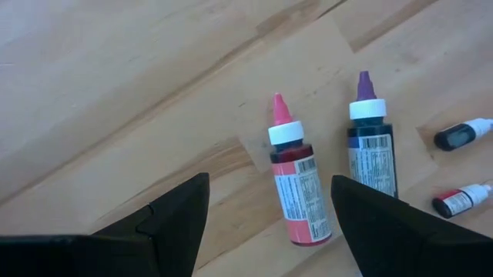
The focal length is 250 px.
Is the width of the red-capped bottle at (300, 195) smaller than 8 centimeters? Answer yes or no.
yes
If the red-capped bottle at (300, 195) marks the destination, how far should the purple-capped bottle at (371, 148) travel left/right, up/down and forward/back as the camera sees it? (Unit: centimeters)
left by 6 centimeters / down by 3 centimeters / back by 0 centimeters
